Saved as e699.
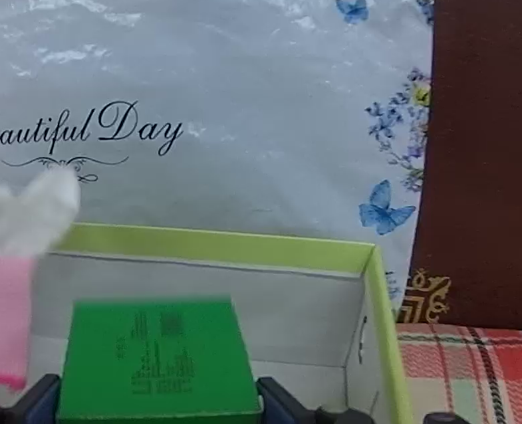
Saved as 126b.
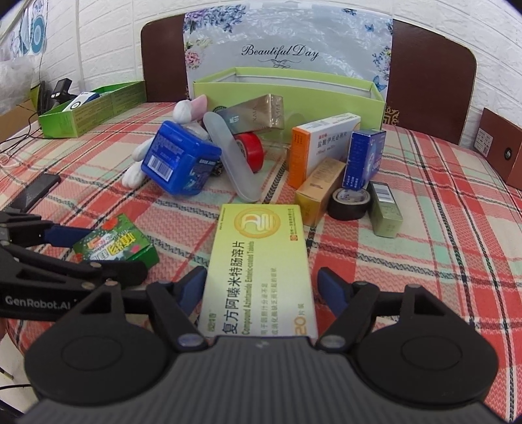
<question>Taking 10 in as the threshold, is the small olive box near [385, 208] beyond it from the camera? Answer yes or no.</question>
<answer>no</answer>
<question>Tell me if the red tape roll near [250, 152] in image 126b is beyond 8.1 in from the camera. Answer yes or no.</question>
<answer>yes</answer>
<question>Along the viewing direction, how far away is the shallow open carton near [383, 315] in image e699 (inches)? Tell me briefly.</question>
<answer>Somewhere near 8 in.</answer>
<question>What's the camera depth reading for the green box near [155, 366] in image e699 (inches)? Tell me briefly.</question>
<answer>It's roughly 5 in from the lens.</answer>
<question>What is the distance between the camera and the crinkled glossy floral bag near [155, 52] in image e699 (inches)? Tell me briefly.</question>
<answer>Somewhere near 11 in.</answer>
